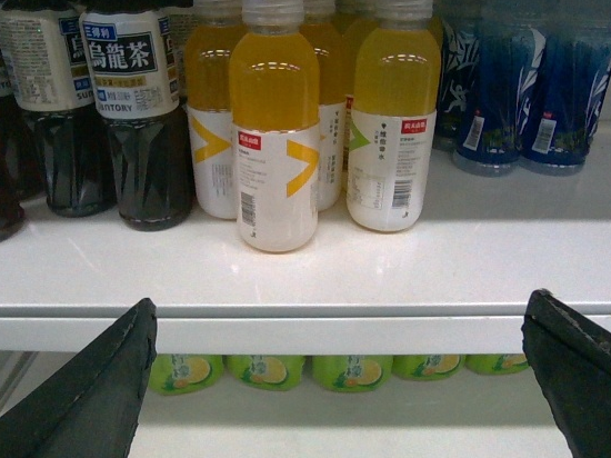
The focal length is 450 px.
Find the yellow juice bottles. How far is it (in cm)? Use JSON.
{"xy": [274, 121], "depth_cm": 29.2}
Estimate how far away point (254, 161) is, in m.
0.306
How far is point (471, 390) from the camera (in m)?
0.533
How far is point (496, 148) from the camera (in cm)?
46.2
